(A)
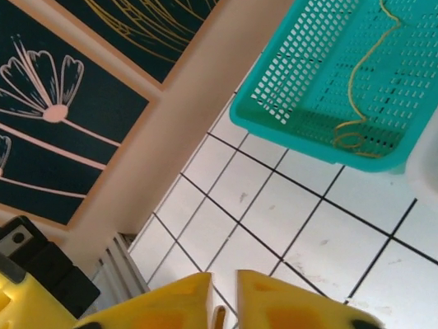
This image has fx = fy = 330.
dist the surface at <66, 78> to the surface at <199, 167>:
29 cm.
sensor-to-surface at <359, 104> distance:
46 cm.
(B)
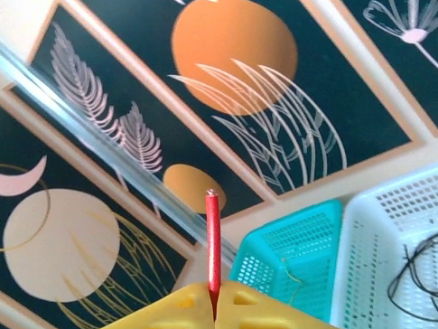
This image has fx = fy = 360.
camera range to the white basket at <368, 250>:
59 cm.
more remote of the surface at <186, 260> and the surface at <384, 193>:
The surface at <186, 260>.
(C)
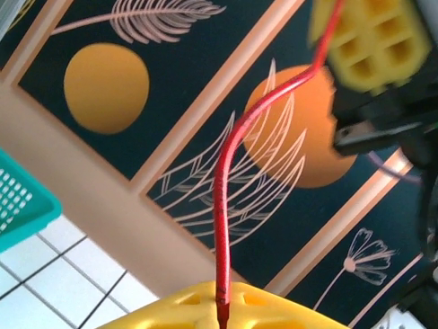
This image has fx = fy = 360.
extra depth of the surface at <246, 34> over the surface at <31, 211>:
18 cm.
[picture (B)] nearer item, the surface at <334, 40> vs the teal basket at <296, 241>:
The surface at <334, 40>.
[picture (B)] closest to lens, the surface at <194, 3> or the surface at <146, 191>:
The surface at <194, 3>.
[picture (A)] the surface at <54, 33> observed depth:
53 cm.
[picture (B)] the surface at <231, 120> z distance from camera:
73 cm.
